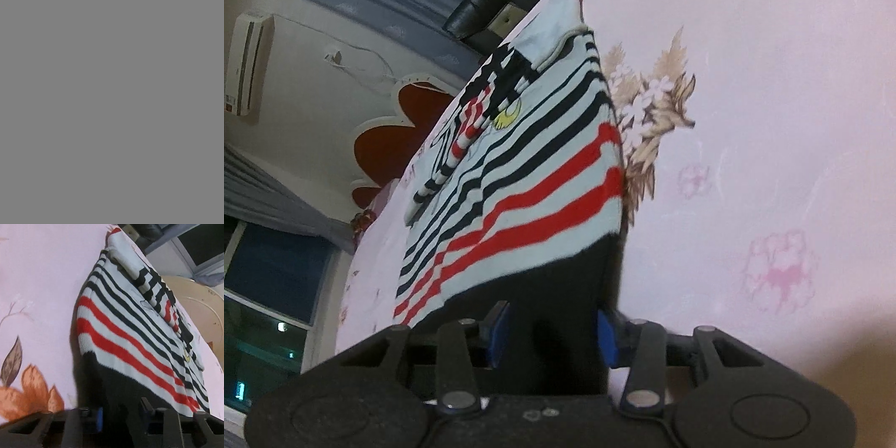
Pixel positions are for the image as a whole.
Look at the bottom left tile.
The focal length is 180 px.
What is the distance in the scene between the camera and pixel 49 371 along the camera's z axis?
12.1 cm

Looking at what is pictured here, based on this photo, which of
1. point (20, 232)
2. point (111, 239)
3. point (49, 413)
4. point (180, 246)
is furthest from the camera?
point (180, 246)

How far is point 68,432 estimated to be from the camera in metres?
0.070

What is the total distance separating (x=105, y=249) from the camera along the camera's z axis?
0.315 m

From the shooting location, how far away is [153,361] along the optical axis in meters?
0.248

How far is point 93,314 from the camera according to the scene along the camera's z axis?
189 millimetres

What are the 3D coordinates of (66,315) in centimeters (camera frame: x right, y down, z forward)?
(-4.2, -2.0, 16.2)

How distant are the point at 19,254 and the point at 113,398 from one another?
0.534 feet

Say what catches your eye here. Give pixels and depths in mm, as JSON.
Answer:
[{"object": "pink flowered sheet", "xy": [16, 278], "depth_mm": 131}]

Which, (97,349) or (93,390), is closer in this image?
(93,390)

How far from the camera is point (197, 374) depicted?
44.2 cm

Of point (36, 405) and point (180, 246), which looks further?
point (180, 246)

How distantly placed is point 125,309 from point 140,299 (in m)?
0.095

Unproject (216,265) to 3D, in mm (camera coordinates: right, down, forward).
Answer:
(1159, -848, 1652)

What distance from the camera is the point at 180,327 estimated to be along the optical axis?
48.4 cm

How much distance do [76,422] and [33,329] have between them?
79 millimetres

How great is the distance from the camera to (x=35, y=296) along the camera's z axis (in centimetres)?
14.1

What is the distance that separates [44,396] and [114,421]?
5.4cm
